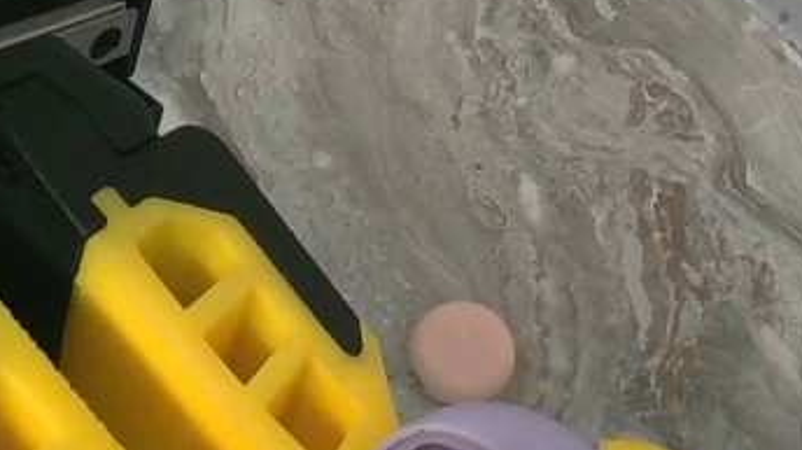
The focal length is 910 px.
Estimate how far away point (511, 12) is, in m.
0.594
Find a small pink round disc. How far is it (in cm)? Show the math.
Position in the image: (465, 341)
Edges: (409, 352), (516, 352)
Apparent span = 516 - 409 = 107 px
True span: about 4.9 cm
Distance from the camera = focal length * true span / apparent span = 910 * 4.9 / 107 = 41.7 cm
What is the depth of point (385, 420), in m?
0.121
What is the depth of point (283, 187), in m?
0.468
